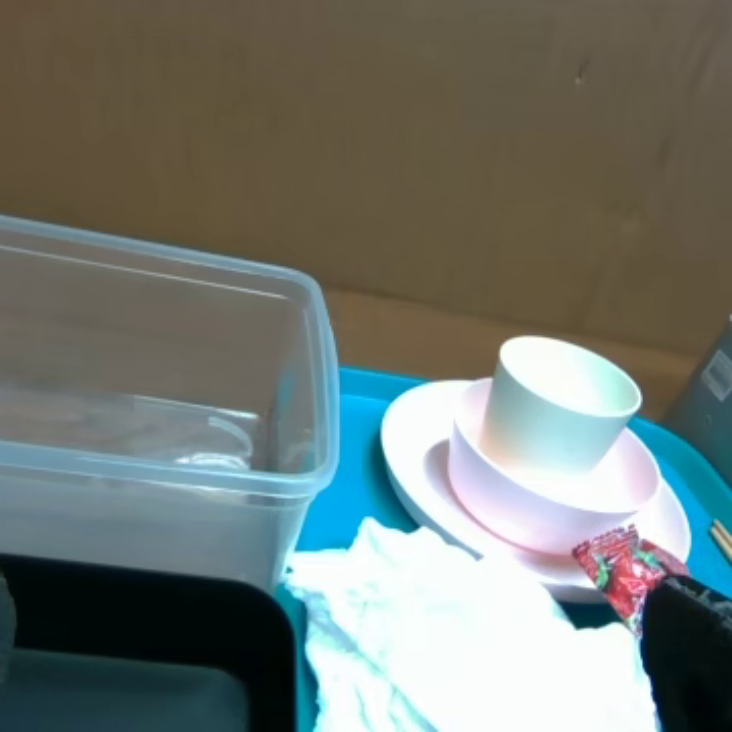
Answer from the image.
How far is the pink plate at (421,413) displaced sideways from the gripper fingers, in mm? Just about 59 millimetres to the right.
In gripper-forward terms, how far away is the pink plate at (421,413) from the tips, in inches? Roughly 12.3 inches.
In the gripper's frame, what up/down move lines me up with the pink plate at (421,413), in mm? The gripper should go 150 millimetres down.
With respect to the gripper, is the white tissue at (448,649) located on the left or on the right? I'm going with right.
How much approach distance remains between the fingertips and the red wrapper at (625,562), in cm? Approximately 15.4 centimetres.
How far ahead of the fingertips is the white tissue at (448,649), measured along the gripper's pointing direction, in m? 0.110 metres.
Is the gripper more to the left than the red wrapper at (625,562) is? Yes.
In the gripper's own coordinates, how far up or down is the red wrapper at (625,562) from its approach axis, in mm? Move 133 millimetres down.
